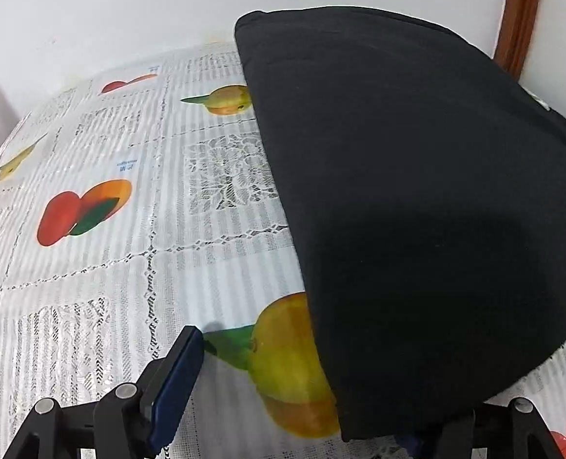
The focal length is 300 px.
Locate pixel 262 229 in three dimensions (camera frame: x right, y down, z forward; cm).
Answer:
(-1.1, 0.0, 16.3)

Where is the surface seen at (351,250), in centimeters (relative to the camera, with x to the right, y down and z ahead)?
(2.4, 0.7, 10.1)

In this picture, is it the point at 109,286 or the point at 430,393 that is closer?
the point at 430,393

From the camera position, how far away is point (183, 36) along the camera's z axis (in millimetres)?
377

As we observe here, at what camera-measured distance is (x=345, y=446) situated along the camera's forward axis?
0.303ft

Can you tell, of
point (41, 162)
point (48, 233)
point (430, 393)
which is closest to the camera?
point (430, 393)

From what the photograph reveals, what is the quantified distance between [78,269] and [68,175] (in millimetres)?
111

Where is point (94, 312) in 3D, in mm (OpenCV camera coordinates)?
(-100, 42, 130)

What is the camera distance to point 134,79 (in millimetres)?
327

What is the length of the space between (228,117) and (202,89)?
0.078 meters

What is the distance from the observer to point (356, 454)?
90 mm

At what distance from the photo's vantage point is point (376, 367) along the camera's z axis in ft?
0.258

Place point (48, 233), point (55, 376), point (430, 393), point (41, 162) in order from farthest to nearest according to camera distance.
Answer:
point (41, 162)
point (48, 233)
point (55, 376)
point (430, 393)

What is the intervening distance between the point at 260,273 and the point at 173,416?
8.4 centimetres

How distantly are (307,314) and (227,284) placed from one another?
0.042 m

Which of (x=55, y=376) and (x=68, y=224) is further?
(x=68, y=224)

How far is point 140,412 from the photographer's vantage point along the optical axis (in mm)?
65

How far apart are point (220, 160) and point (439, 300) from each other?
6.58 inches

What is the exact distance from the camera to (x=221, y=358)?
0.386 feet

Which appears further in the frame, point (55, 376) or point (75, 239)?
point (75, 239)

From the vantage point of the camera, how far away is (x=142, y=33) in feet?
1.153

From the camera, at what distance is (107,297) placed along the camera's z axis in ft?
0.447

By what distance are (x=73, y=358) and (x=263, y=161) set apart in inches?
6.67
